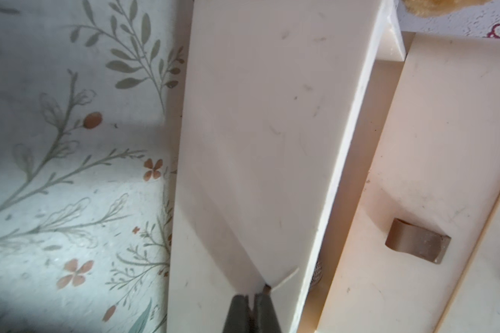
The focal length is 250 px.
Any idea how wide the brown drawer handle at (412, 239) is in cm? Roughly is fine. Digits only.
2
